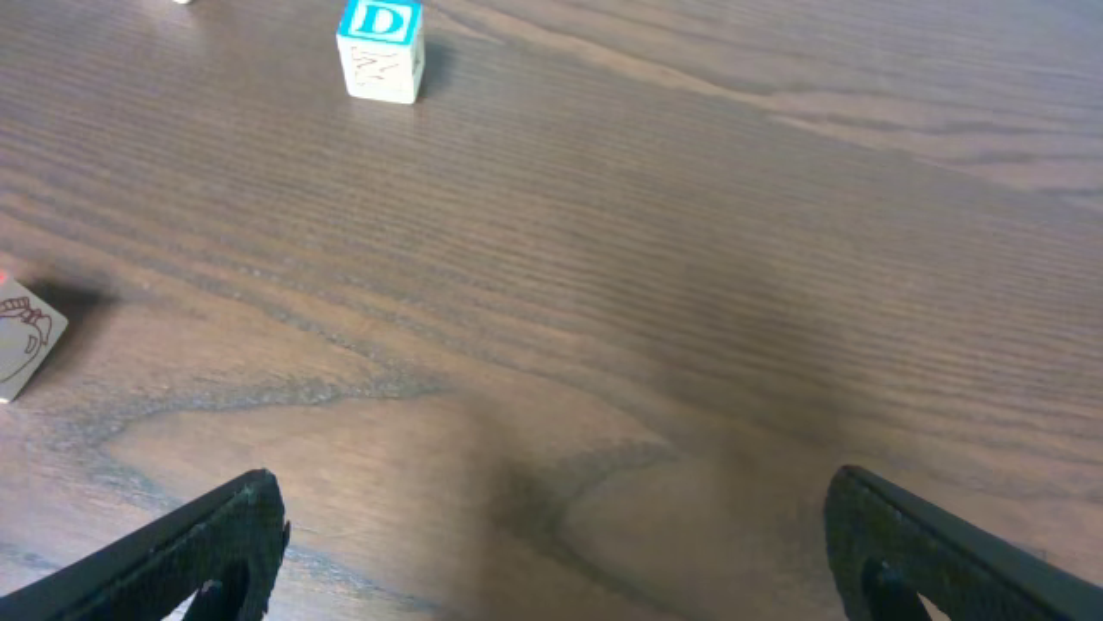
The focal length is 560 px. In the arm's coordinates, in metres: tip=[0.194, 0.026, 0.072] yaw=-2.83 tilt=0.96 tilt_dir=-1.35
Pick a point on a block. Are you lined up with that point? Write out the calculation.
Block: at (381, 42)
Going straight down, the gripper lands at: (510, 565)
Error right in the picture: about -0.061 m
Error up in the picture: about 0.185 m
Picture right, in the arm's axes = (cos(yaw), sin(yaw)) = (cos(-2.83), sin(-2.83)) = (-0.952, -0.307)
Picture up, in the arm's axes = (-sin(yaw), cos(yaw)) = (0.307, -0.952)
Move = error right * picture right + error up * picture up = -0.061 * (-0.952, -0.307) + 0.185 * (0.307, -0.952) = (0.115, -0.157) m
Target = tip + move = (0.194, 0.026) + (0.115, -0.157) = (0.309, -0.131) m
Length of the move = sqrt(0.115^2 + (-0.157)^2) = 0.195 m
Lined up (within 0.02 m)? 0.195 >= 0.02, so no
